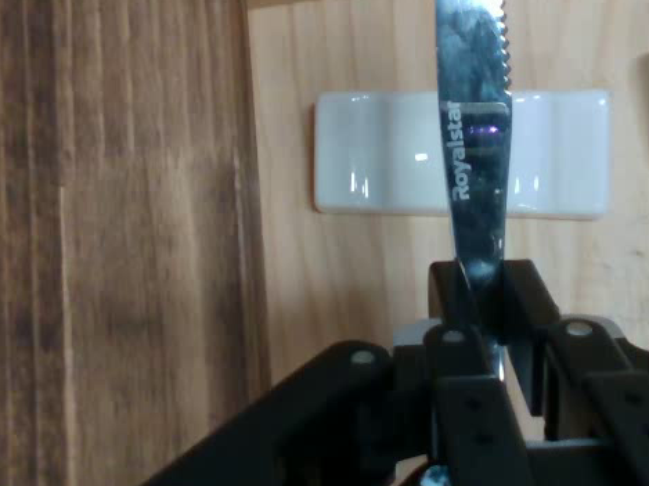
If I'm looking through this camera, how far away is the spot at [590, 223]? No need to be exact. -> 12 inches.
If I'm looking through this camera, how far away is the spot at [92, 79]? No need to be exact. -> 9 inches.
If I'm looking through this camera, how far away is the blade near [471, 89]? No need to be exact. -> 7 inches.
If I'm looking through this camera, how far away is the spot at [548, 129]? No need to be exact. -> 11 inches.
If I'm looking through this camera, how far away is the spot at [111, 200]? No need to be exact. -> 9 inches.
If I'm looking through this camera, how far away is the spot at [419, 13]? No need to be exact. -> 12 inches.
